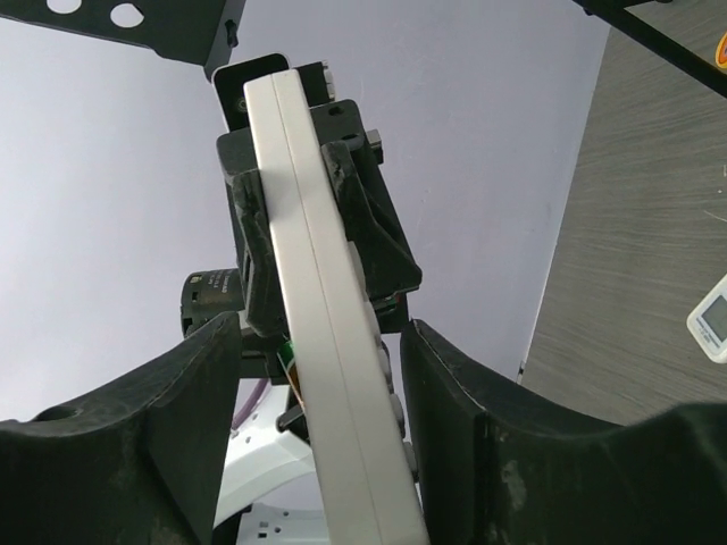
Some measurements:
**Question:** distance from camera to the point at (69, 274)? (in meters)
**Answer:** 0.682 metres

**Question:** Depth of the point at (362, 336) from the viewer? (in meters)
**Answer:** 0.115 metres

**Question:** Verify: the point at (418, 429) has smaller depth from the camera than the point at (450, 323). Answer yes or no.
**Answer:** Yes

**Question:** Which is closer to the camera if you compare the point at (36, 43) and the point at (155, 476)?
**Answer:** The point at (155, 476)

**Question:** distance from camera to the point at (389, 90)? (in meters)
**Answer:** 0.700 metres

